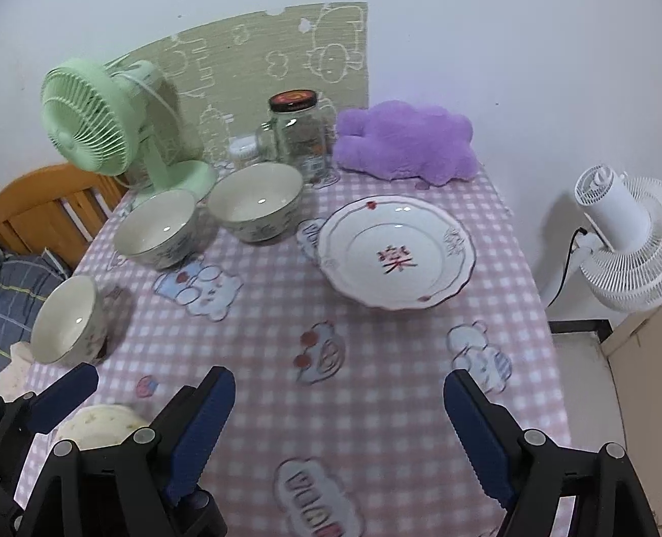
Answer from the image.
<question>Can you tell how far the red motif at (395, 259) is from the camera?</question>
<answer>Looks like 364 mm.</answer>
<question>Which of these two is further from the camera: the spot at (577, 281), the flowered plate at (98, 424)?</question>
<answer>I'd go with the spot at (577, 281).</answer>
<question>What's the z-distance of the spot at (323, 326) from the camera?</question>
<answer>It's about 318 mm away.</answer>
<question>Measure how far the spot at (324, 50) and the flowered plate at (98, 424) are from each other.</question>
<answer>576 mm or so.</answer>
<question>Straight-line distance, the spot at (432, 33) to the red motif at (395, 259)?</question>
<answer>Around 372 mm, point to point.</answer>
